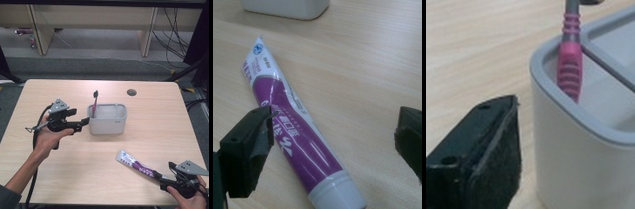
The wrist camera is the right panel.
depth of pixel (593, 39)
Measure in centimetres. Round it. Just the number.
19
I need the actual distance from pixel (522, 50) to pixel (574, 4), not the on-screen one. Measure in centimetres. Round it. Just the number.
20
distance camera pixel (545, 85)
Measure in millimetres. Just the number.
159
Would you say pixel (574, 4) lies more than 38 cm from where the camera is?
nope
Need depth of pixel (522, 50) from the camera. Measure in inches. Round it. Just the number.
14
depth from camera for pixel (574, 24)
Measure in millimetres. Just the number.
170
